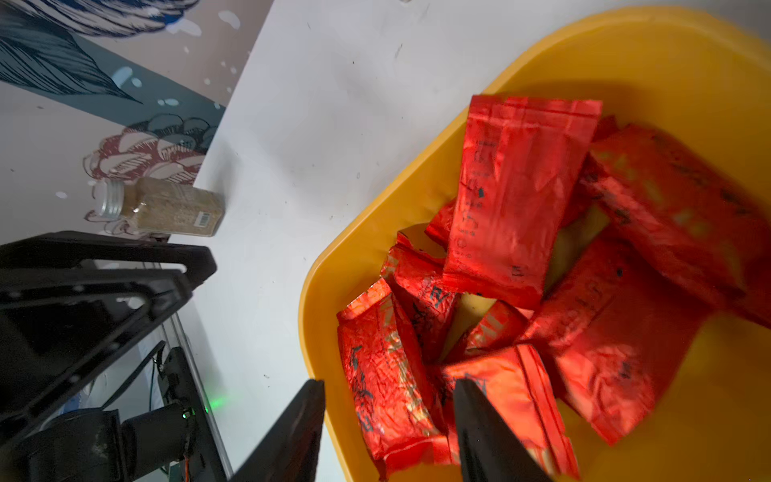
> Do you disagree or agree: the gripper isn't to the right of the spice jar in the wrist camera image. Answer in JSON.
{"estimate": "disagree"}
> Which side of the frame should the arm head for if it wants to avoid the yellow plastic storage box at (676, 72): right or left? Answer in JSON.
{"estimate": "left"}
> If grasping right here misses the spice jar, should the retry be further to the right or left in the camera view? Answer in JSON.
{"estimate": "left"}
